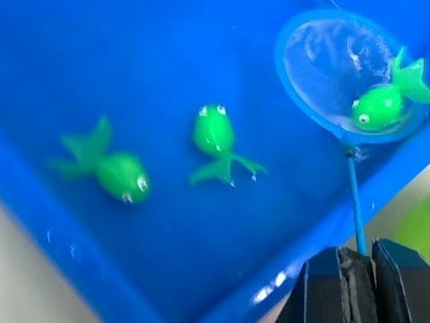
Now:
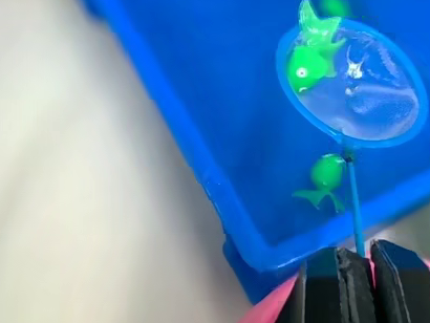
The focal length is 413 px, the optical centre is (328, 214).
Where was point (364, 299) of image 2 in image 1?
on the gripper
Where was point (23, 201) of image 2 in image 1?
out of view
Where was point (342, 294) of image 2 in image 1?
on the gripper
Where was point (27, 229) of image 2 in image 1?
out of view
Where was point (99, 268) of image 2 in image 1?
out of view
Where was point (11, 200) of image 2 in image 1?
out of view
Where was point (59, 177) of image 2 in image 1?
out of view
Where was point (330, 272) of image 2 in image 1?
on the gripper
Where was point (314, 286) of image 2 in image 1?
on the gripper
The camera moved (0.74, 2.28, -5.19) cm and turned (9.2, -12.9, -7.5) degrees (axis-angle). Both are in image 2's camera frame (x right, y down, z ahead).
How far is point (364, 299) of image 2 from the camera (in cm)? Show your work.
Match in image 1: it moves with the camera, so can't triangulate
Depth ≈ 6.9 cm
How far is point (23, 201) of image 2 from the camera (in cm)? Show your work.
Match in image 1: out of view, so can't triangulate
Depth ≈ 23.5 cm
